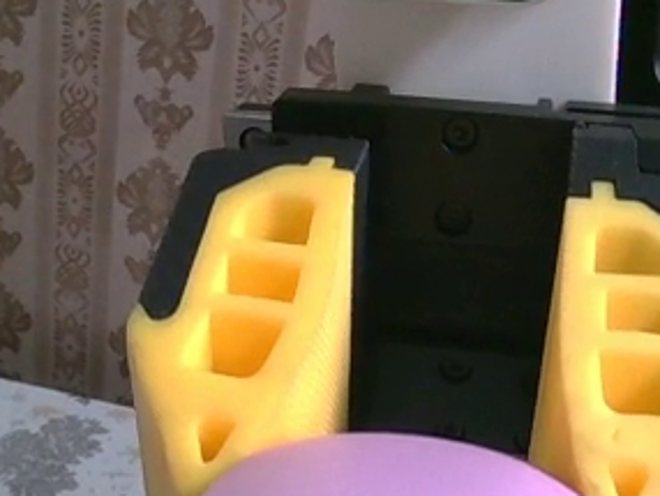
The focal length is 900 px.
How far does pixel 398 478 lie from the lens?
8.8cm

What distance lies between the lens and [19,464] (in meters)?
0.65

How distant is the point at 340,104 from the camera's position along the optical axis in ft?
0.51

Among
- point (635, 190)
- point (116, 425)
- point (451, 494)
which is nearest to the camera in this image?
point (451, 494)

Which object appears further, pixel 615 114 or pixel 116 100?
pixel 116 100

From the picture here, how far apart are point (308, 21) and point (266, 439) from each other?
62.1cm

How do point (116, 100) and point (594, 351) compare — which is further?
point (116, 100)

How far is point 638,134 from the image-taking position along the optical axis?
14.4 cm

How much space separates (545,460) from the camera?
4.36 inches

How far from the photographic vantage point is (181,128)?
739 millimetres

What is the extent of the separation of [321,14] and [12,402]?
1.274ft

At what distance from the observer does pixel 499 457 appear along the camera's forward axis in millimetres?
95

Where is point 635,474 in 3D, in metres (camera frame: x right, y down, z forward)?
(0.035, 0.026, 0.100)

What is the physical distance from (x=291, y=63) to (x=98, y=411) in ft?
1.04

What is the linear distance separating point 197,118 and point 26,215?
0.587ft

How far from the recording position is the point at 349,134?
15.8 cm

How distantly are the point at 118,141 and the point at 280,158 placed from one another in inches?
24.86

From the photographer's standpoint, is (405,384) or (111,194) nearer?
(405,384)

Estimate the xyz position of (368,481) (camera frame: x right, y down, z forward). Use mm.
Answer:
(4, 23, 87)

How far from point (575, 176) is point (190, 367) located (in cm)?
6.5

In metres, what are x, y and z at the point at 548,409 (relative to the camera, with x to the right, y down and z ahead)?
(0.028, 0.021, 0.113)

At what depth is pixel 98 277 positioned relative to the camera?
792 millimetres

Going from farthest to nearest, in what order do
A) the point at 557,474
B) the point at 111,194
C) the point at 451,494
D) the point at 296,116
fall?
the point at 111,194, the point at 296,116, the point at 557,474, the point at 451,494
